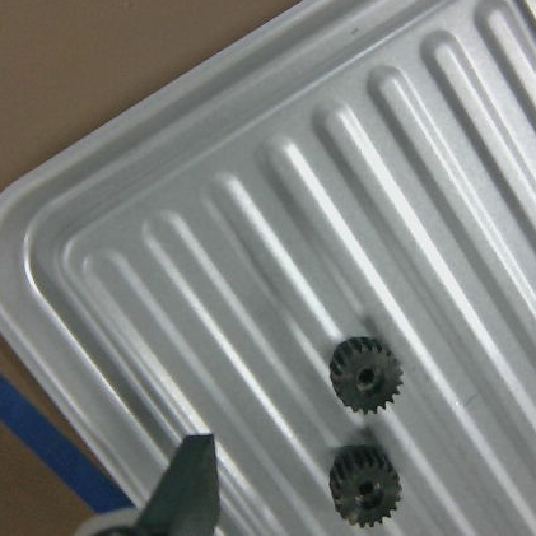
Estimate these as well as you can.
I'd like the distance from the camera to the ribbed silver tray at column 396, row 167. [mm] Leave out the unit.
184
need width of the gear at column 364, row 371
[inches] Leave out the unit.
0.9
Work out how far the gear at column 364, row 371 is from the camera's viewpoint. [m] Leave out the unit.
0.181
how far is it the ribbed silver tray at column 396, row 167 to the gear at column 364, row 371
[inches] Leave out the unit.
2.5
